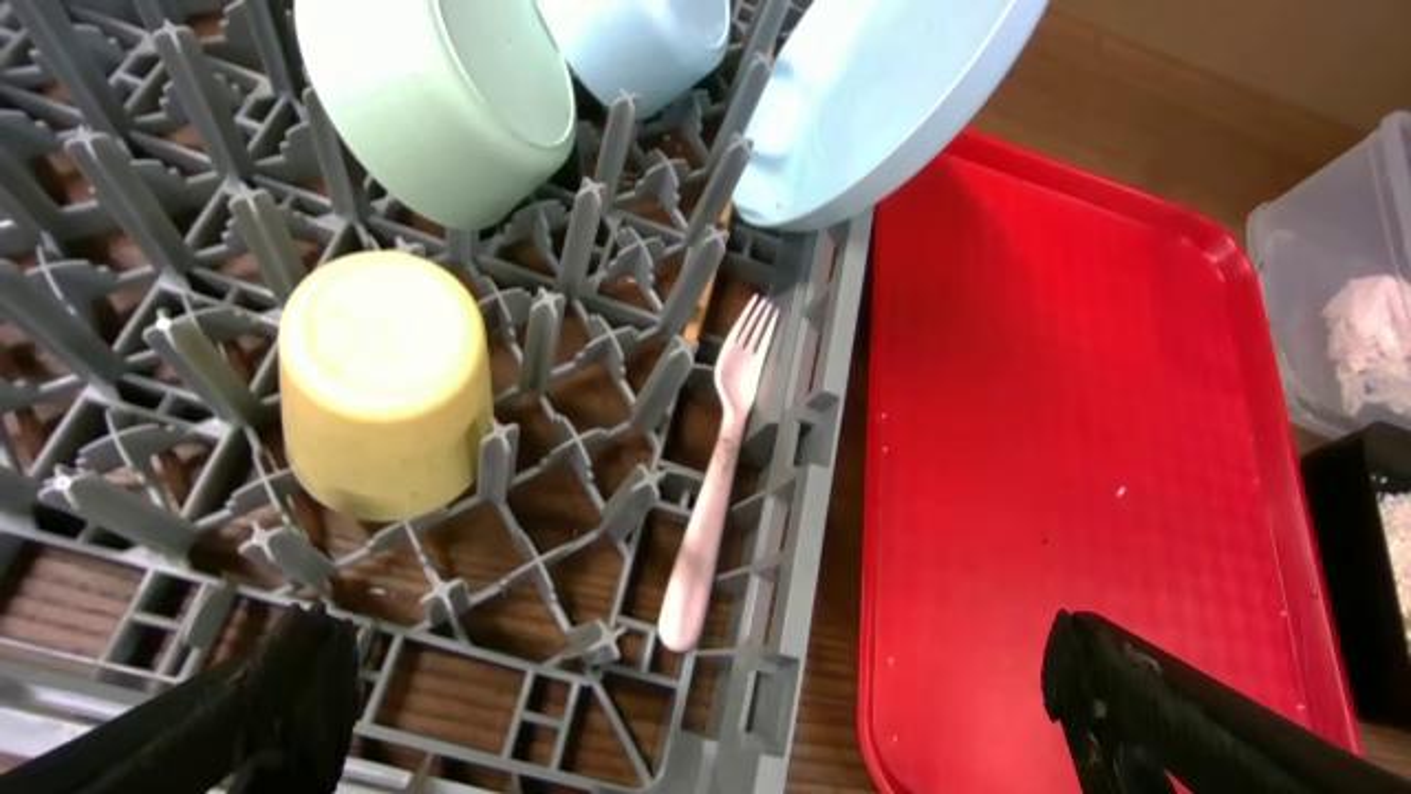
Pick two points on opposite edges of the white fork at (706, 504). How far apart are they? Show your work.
True size ≈ 15.9 cm
Edges: (672, 649), (757, 297)
Size in the image = sqrt((757 - 672)^2 + (649 - 297)^2) = 362 px
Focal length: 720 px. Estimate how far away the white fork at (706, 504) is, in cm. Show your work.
Distance = focal length * true size / size in the image = 720 * 15.9 / 362 = 31.6 cm
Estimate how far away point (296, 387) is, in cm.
19.9
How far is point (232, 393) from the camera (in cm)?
26.0
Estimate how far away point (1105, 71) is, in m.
0.559
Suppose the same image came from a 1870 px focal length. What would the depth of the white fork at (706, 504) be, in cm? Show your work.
Distance = focal length * true size / size in the image = 1870 * 15.9 / 362 = 82.1 cm
